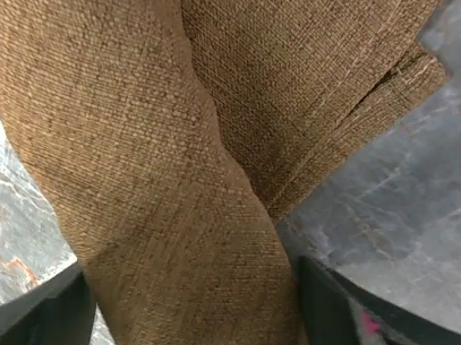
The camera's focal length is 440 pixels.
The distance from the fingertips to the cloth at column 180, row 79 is 7.0 centimetres.
